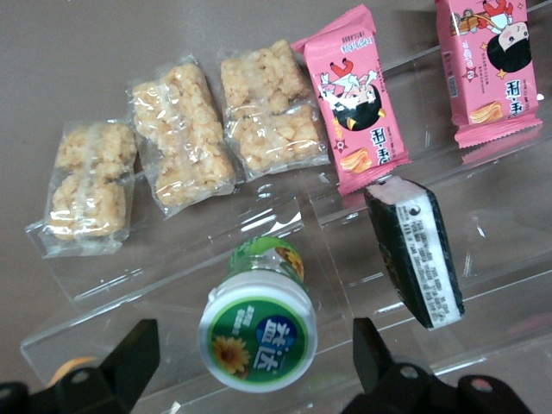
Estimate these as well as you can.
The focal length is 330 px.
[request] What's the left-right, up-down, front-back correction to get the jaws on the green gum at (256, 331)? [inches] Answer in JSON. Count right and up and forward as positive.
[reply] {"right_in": 0.0, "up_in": -0.1, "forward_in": -0.3}
